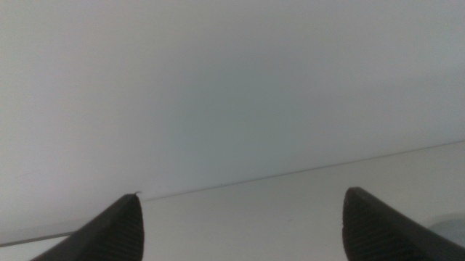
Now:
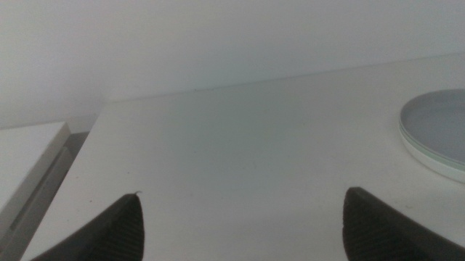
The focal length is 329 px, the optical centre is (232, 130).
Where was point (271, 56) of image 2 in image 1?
[294, 157]
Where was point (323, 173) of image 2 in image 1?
out of view
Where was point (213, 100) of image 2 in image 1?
[243, 204]
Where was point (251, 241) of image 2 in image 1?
out of view
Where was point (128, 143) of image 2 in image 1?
out of view
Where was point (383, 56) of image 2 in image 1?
[398, 148]
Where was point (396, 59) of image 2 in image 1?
[410, 149]
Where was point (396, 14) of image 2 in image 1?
[410, 115]
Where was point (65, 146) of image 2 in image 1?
hidden
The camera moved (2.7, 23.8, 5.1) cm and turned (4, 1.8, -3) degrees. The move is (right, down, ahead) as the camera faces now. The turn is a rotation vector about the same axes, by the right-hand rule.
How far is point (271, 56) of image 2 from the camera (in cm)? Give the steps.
Same point in image 1: (294, 157)
Lens distortion: small
Without the rotation = (294, 157) rotated by (-4, -1.8, 3) degrees = (282, 183)
Parallax in y = 183 - 56 = 127 px
Pixels from centre = 183 - 130 = 53 px
Depth = (focal length · move down - pixels from centre · move ahead) / parallax = (329 · 23.8 - 53 · 5.1) / 127 = (7830.2 - 270.3) / 127 = 7559.9 / 127 = 59.5 cm
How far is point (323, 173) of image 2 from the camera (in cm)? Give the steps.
Same point in image 1: out of view, so can't triangulate
Depth by eye ≈ 37.9 cm
